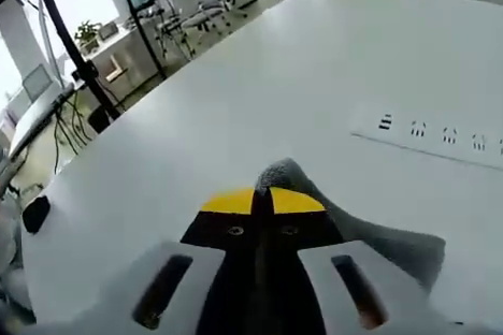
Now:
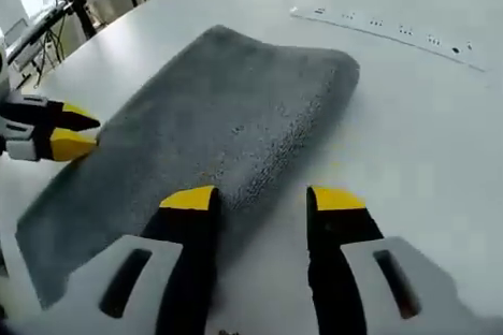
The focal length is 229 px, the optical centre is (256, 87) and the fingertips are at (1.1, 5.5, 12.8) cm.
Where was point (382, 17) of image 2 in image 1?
[452, 125]
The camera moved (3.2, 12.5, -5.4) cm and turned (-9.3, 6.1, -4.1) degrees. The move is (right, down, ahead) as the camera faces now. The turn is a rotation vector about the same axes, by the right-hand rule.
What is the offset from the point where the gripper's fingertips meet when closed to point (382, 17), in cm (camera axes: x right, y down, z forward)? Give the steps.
Same point in image 1: (452, 125)
Lens distortion: too large to triangulate
Depth ≈ 27.5 cm
Right of the camera ≈ 17.6 cm
Down from the camera ≈ -9.8 cm
Offset = (right, down, depth) − fingertips = (17.6, -9.8, 27.5) − (1.1, 5.5, 12.8) = (16.5, -15.3, 14.7) cm
Between the fingers? no
